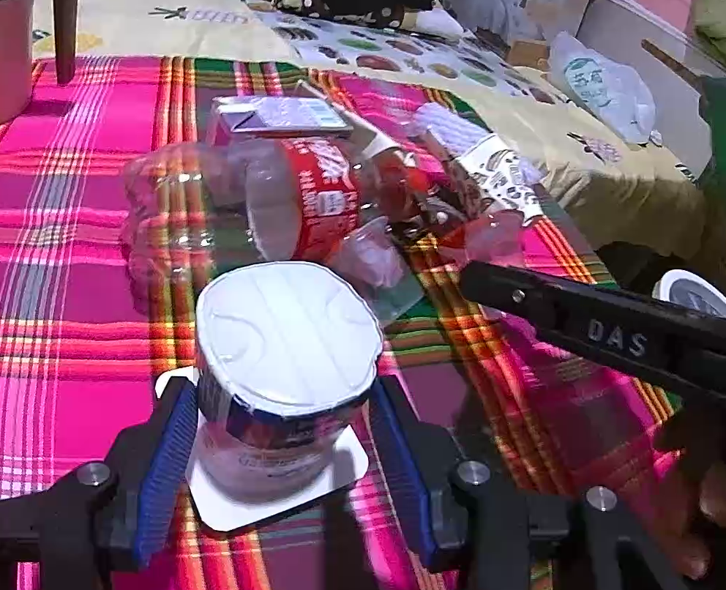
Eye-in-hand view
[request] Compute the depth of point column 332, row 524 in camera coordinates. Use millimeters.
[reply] about 143 mm
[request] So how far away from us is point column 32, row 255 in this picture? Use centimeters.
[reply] about 16.9 cm
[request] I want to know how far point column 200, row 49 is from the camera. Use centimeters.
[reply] about 57.1 cm
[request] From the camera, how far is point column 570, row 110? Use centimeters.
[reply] about 97.5 cm
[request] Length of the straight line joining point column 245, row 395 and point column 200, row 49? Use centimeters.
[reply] about 65.2 cm
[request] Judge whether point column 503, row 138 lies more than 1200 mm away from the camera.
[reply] no
